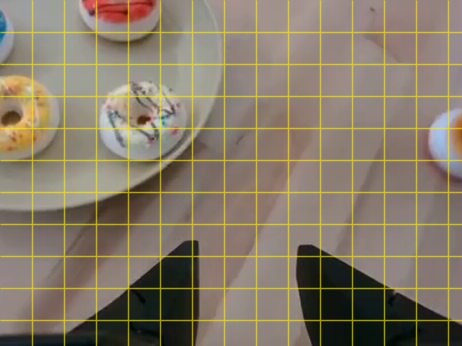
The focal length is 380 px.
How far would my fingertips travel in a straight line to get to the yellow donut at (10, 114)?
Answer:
The yellow donut at (10, 114) is 0.187 m away.
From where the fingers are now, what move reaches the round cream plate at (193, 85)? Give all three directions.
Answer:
0.027 m to the left, 0.037 m up and 0.163 m forward, relative to the hand.
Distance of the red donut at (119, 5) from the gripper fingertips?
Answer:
My estimate: 0.208 m.
